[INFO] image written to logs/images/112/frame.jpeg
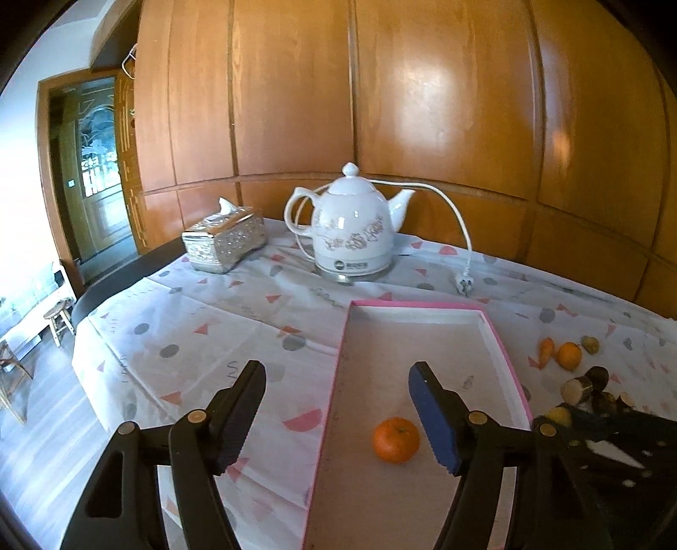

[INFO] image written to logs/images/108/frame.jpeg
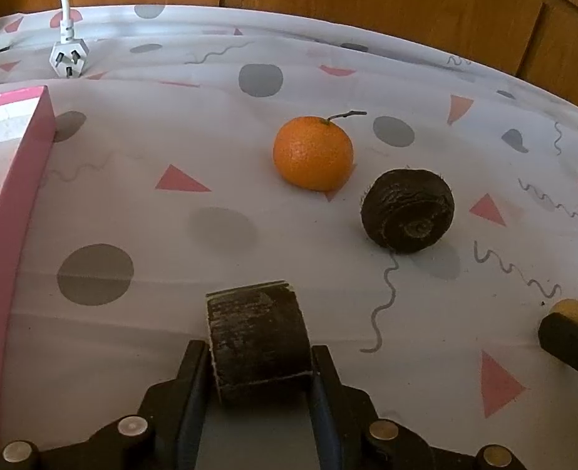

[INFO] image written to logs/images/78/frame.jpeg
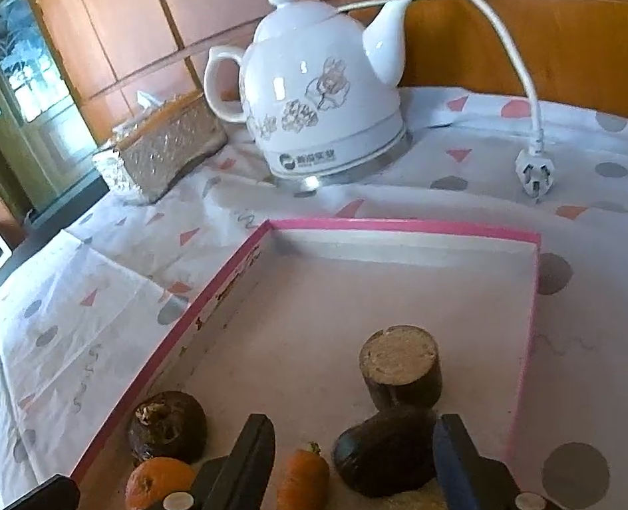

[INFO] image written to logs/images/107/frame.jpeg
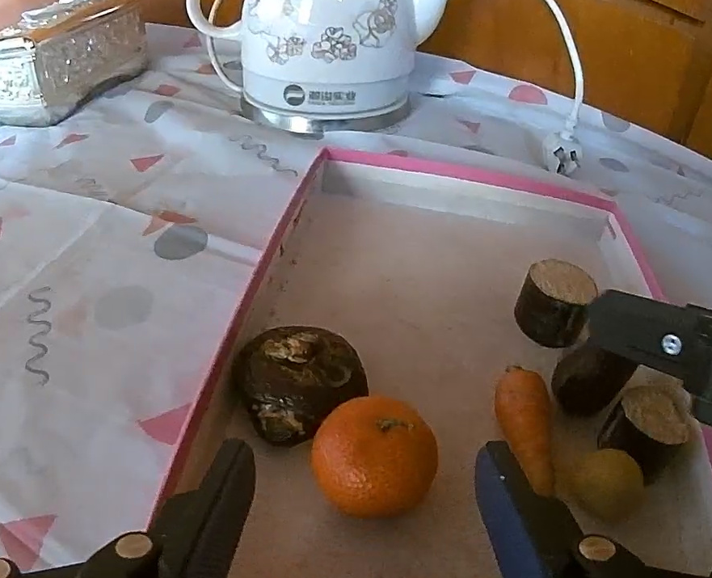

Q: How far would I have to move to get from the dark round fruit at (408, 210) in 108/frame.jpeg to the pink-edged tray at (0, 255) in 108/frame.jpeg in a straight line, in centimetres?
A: about 16.0 centimeters
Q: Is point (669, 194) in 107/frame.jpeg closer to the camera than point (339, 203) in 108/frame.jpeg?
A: no
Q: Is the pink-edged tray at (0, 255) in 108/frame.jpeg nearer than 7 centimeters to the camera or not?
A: no
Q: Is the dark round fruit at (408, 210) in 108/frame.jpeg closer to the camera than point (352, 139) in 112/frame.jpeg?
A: yes
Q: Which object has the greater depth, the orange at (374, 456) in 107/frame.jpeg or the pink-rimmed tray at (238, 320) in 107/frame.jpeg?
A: the pink-rimmed tray
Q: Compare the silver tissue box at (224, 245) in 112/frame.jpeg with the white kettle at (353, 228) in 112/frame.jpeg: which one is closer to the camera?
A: the white kettle
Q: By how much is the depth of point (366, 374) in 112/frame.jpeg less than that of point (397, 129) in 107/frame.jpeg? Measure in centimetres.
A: 12.9 centimeters
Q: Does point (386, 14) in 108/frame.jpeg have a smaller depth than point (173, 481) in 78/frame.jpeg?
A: no
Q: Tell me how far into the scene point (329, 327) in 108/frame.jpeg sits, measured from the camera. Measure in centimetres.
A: about 13.7 centimeters
